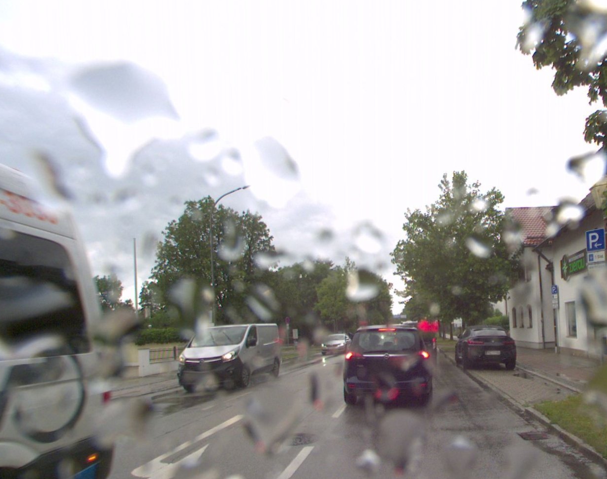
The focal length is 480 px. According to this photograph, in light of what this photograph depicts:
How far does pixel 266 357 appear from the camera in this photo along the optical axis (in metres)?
16.3

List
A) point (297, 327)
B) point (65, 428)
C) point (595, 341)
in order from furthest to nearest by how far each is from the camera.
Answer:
point (297, 327)
point (595, 341)
point (65, 428)

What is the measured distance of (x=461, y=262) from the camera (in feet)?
94.2

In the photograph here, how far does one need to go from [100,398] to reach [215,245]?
30.8m

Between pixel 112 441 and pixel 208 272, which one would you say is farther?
pixel 208 272

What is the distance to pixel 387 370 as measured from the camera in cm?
863

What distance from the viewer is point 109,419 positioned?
12.0 ft

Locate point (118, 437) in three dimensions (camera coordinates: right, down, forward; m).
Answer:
(-1.37, 1.50, 3.77)

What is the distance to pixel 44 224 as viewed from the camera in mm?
3587

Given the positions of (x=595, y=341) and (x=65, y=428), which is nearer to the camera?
(x=65, y=428)

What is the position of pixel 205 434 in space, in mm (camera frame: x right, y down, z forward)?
(-1438, 2919, 7278)

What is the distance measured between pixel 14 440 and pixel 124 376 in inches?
43.1

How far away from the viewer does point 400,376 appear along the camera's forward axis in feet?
28.1

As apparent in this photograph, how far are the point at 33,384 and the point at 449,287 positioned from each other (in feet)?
86.9

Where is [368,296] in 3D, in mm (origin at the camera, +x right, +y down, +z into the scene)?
(9032, 7553, 63040)

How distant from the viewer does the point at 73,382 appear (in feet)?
11.1

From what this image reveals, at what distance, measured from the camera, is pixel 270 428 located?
24.0ft

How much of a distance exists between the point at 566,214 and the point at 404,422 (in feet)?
17.2

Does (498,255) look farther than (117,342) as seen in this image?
Yes

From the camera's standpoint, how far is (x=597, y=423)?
5.73 metres

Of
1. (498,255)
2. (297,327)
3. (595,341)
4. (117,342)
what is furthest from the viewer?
(297,327)

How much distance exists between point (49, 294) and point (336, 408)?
261 inches

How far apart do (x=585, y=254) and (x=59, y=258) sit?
28.6 feet
